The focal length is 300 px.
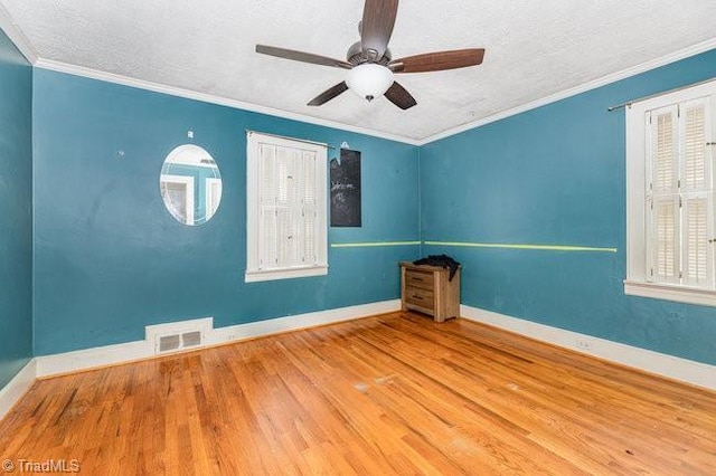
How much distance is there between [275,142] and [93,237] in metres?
2.09

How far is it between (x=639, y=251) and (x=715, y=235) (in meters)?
0.48

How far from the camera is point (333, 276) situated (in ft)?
13.7

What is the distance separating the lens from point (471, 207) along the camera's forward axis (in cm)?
428

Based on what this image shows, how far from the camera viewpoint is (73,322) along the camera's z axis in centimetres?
270

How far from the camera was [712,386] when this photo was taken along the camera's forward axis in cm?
234

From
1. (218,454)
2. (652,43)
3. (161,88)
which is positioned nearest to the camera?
(218,454)

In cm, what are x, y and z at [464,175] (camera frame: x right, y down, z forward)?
(157, -91, 436)

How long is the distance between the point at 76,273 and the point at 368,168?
3.56 m

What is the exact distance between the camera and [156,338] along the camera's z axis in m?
3.02

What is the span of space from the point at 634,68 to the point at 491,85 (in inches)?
47.6

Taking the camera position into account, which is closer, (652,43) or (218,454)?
(218,454)

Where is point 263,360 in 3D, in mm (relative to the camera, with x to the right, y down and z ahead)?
(-940, 1218, 2955)

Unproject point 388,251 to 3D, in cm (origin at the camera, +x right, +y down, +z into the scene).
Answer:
(49, 22, 473)

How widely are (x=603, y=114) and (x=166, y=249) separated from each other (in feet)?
15.3

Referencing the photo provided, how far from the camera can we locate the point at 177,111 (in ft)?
10.4

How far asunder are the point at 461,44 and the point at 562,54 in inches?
36.9

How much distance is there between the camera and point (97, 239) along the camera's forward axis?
2.80 m

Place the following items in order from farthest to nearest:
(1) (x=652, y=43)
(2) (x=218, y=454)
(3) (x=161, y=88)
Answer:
(3) (x=161, y=88), (1) (x=652, y=43), (2) (x=218, y=454)

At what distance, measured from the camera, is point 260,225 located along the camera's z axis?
361 centimetres

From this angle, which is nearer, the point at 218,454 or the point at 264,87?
the point at 218,454

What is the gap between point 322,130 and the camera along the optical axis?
13.4 feet

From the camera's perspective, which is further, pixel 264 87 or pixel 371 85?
pixel 264 87
